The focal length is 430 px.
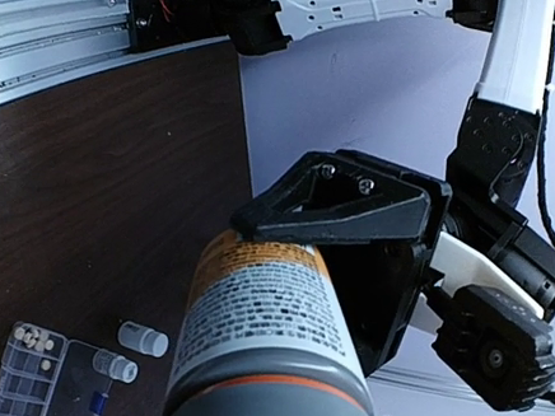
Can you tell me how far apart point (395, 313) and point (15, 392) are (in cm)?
37.8

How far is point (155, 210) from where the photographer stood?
0.54m

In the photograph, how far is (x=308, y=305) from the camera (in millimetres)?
107

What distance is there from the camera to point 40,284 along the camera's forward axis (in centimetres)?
37.9

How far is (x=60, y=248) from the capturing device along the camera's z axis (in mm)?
400

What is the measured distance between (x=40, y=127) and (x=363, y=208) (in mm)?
332

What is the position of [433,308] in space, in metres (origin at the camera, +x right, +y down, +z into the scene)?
(0.072, 0.046, 0.187)

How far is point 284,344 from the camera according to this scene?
0.09 meters

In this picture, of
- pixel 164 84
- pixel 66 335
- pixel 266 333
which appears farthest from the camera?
pixel 164 84

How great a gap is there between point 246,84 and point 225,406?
72.0cm

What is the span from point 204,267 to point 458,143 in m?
0.22

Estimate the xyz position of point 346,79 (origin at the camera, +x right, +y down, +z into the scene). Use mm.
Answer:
(113, -208, 675)

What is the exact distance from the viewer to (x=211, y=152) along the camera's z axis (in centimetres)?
64.5

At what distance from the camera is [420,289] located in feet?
0.66

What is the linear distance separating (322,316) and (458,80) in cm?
60.9

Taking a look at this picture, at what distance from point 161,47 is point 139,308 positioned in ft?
1.08

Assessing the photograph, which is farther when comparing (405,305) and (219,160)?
(219,160)

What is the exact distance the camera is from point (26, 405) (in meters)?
0.36

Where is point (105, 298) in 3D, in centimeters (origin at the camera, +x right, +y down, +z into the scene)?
(-20.0, 10.5, 46.7)

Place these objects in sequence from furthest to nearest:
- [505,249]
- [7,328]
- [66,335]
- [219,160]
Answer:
[219,160] → [66,335] → [7,328] → [505,249]

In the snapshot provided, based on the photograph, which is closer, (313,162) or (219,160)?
(313,162)

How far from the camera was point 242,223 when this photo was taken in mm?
146

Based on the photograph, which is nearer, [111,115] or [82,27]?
[82,27]
